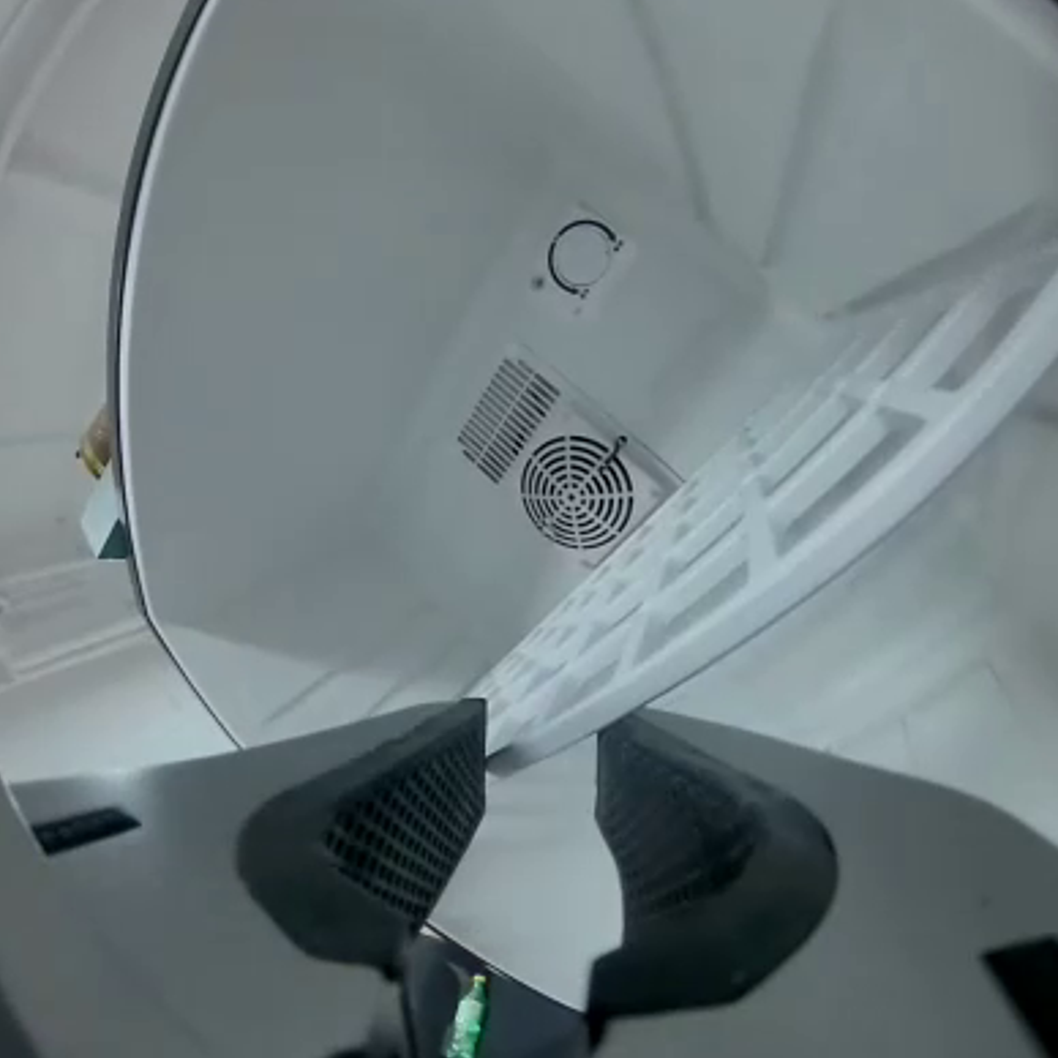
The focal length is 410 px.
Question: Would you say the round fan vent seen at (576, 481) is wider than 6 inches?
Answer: No.

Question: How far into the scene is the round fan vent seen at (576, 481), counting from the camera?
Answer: Around 26.3 centimetres.

